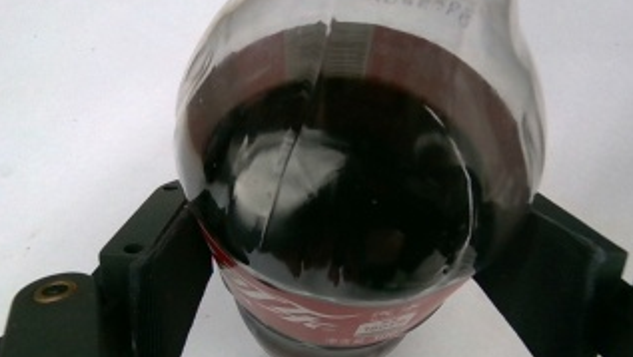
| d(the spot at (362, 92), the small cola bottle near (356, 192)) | 0.6 in |
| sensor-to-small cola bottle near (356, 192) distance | 2.7 in |
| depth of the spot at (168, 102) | 9.7 in |
